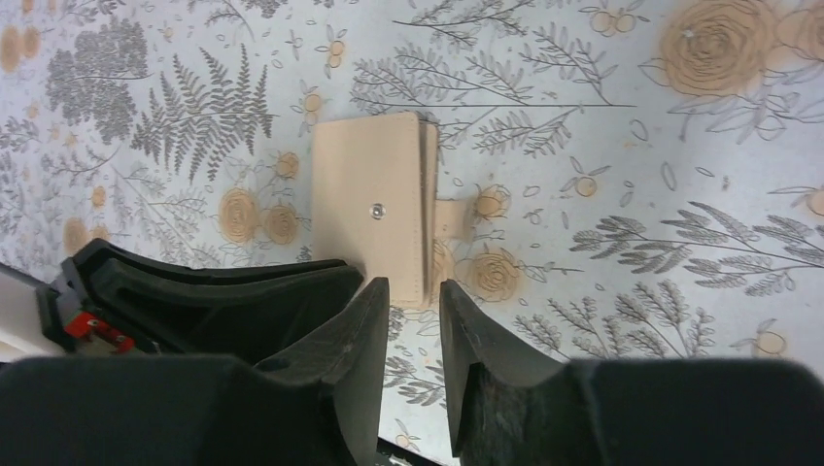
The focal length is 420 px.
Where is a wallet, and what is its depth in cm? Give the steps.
Position in the image: (382, 218)
Edge pixels: (391, 115), (391, 303)
Span in the image = 303 - 115 = 188 px
Physical span ~ 10.4 cm
Distance = focal length * physical span / span in the image = 420 * 10.4 / 188 = 23.2 cm
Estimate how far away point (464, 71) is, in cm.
22.4
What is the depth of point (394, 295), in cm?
23.6
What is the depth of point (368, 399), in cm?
10.0
